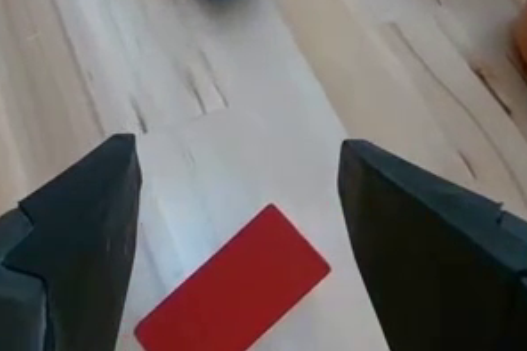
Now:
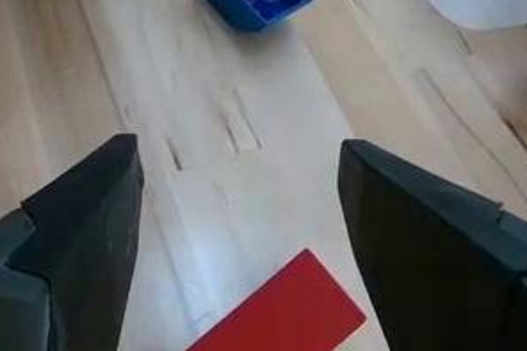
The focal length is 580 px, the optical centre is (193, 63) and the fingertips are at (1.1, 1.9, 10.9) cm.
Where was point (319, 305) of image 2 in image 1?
[284, 258]
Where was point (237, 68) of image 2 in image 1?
[202, 27]
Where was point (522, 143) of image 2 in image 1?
[491, 92]
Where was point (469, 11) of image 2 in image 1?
out of view
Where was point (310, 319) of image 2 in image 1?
[276, 273]
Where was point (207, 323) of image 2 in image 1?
[175, 280]
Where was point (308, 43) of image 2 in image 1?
out of view
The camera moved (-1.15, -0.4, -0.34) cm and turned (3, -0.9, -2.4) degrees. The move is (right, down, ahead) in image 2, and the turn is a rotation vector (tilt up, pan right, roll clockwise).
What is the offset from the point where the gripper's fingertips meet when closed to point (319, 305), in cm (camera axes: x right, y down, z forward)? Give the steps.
In image 1: (284, 258)
Lens distortion: small
Without the rotation = (284, 258) rotated by (-3, 0.9, 2.4) degrees = (286, 297)
Shift in x = 286 - 319 = -33 px
Pixels from centre = 286 - 193 = 93 px
Depth = (focal length * move right - pixels from centre * move ahead) / shift = (580 * (-1.15) - 93 * (-0.34)) / (-33) = (-667 - (-31.62)) / (-33) = -635.38 / (-33) = 19.3 cm
Right of the camera = (x - centre x) * depth / focal length = (319 - 193) * 19.3 / 580 = 4.2 cm
Down from the camera = (y - centre y) * depth / focal length = (305 - 63) * 19.3 / 580 = 8.1 cm
From the fingertips = (right, down, depth) - fingertips = (4.2, 8.1, 19.3) - (1.1, 1.9, 10.9) = (3.1, 6.2, 8.4) cm
Between the fingers? no
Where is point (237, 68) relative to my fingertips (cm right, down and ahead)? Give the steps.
In image 1: (202, 27)
Lens distortion: small
Without the rotation = (202, 27) rotated by (-3, 0.9, 2.4) degrees = (212, 58)
Shift in x = 212 - 237 = -25 px
Pixels from centre = 212 - 193 = 19 px
Depth = (focal length * move right - pixels from centre * move ahead) / shift = (580 * (-1.15) - 19 * (-0.34)) / (-25) = (-667 - (-6.46)) / (-25) = -660.54 / (-25) = 26.4 cm
Right of the camera = (x - centre x) * depth / focal length = (237 - 193) * 26.4 / 580 = 2.0 cm
Down from the camera = (y - centre y) * depth / focal length = (68 - 63) * 26.4 / 580 = 0.2 cm
From the fingertips = (right, down, depth) - fingertips = (2.0, 0.2, 26.4) - (1.1, 1.9, 10.9) = (0.9, -1.7, 15.5) cm
Between the fingers? no
